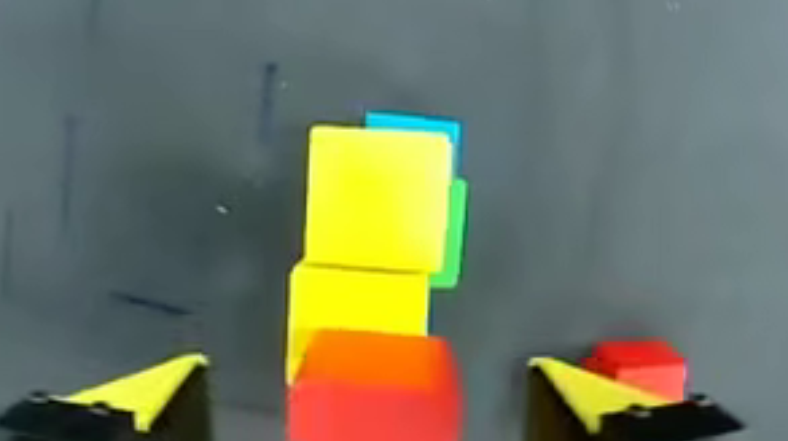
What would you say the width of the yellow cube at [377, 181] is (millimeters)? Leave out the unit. 31
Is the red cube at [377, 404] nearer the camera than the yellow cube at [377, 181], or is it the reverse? red cube
